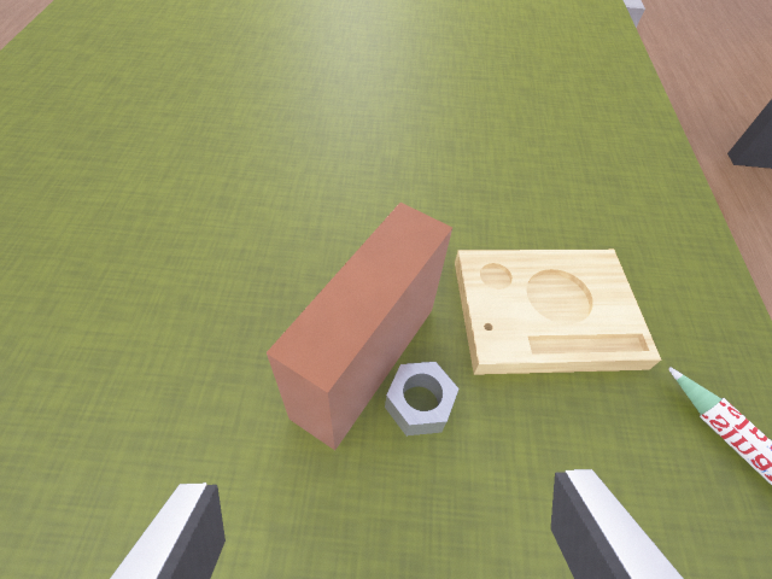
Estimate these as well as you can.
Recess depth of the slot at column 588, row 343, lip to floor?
0.6 centimeters
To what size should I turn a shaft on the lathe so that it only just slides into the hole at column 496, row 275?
2.4 centimeters
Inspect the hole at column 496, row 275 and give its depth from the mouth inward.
0.5 centimeters
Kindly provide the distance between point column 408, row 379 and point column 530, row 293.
11.8 centimeters
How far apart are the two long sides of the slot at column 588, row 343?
1.3 centimeters
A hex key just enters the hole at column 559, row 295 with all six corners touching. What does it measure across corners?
4.7 centimeters
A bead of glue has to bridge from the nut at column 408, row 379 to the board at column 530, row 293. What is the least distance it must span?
2.4 centimeters
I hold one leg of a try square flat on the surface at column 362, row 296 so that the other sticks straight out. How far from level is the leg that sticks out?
90°
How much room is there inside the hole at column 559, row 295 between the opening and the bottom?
0.6 centimeters
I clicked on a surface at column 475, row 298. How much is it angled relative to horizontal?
0°
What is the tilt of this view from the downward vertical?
35°
